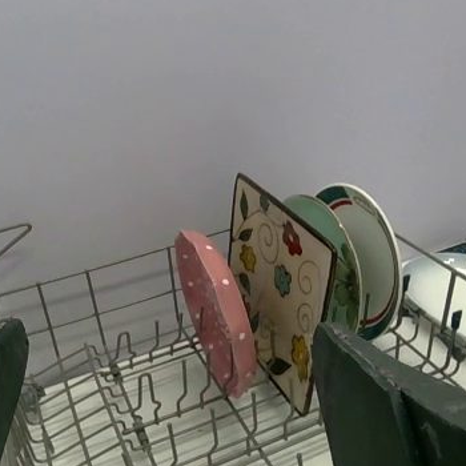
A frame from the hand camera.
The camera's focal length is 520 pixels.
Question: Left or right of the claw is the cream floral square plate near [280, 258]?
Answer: Right, no doubt.

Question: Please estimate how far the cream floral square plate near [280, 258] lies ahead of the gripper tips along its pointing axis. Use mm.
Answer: Around 291 millimetres forward.

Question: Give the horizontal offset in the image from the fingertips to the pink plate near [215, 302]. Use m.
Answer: About 0.033 metres right, I think.

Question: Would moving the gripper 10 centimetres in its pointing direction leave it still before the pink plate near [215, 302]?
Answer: yep

